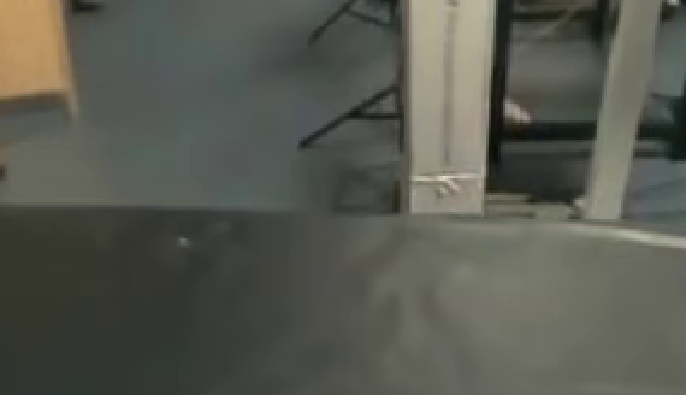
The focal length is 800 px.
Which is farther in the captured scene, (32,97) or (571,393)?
(32,97)

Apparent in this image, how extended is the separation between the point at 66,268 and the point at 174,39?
10.193 ft

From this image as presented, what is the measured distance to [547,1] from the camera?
3.430 meters

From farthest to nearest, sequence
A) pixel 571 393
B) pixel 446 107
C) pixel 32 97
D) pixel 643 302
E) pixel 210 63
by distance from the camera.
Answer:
1. pixel 210 63
2. pixel 32 97
3. pixel 446 107
4. pixel 643 302
5. pixel 571 393

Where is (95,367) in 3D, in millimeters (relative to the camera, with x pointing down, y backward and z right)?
(82, -368, -121)

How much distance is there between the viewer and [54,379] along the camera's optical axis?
0.361 meters

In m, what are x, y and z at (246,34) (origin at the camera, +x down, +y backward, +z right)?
(-0.680, -3.432, -0.419)

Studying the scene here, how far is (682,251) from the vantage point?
443 millimetres

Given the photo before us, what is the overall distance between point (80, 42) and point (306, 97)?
1.225m

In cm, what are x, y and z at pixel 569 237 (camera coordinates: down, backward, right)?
(2.3, -45.9, 12.5)

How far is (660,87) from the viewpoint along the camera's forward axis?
2.681 m

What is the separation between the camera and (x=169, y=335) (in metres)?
0.388

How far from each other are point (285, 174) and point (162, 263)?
1900mm

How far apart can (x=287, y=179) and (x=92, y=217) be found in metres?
1.821

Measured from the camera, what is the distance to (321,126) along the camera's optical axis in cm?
261.9

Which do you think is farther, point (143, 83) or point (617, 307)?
point (143, 83)

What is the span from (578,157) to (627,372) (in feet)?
6.775

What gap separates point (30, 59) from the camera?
101.29 inches

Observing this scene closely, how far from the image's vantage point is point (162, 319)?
0.400 m

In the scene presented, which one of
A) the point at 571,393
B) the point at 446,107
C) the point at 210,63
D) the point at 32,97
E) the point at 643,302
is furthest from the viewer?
the point at 210,63

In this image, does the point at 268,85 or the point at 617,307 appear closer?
the point at 617,307

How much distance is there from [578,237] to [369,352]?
15.4 centimetres

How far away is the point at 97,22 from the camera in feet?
11.988
